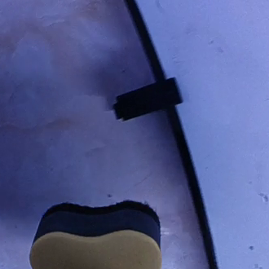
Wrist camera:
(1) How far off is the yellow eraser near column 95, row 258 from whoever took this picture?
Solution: I'd estimate 7.1cm.
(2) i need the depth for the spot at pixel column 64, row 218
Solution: I'd say 7.8cm.
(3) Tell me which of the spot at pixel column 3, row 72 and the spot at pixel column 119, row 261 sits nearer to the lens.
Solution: It's the spot at pixel column 119, row 261.
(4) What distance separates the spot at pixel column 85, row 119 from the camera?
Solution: Its depth is about 16.2cm.
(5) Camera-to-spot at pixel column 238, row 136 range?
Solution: I'd estimate 13.8cm.
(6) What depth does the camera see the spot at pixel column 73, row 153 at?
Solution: Looks like 15.8cm.
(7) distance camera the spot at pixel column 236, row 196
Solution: Its depth is about 14.4cm.
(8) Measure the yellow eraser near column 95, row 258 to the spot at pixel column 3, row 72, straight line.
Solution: About 12.0cm apart.
